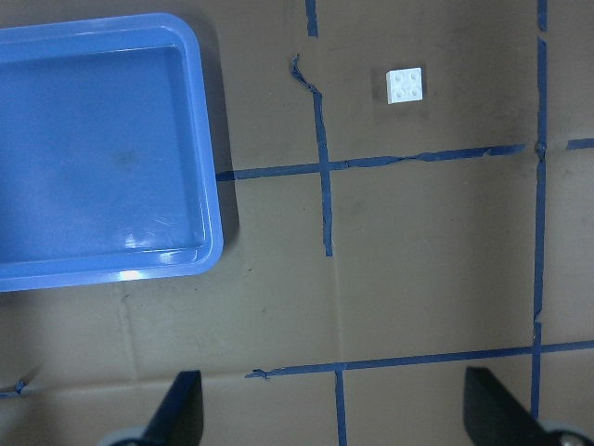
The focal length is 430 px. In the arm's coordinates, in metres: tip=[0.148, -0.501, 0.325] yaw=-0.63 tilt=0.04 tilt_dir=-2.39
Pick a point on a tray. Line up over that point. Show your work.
Tray: at (213, 185)
Going straight down, the gripper lands at: (312, 235)
Gap right in the picture ≈ -0.104 m
Gap up in the picture ≈ 0.060 m
Picture right, in the arm's axes = (cos(yaw), sin(yaw)) = (cos(-0.63), sin(-0.63)) = (0.808, -0.589)
Picture up, in the arm's axes = (-sin(yaw), cos(yaw)) = (0.589, 0.808)
Move = gap right × picture right + gap up × picture up = -0.104 × (0.808, -0.589) + 0.060 × (0.589, 0.808) = (-0.049, 0.110) m
Goal = tip + move = (0.148, -0.501) + (-0.049, 0.110) = (0.099, -0.391) m
Distance to move = √((-0.049)² + 0.110²) = 0.120 m
Already lined up (within 0.02 m)? 0.120 ≥ 0.02, so no
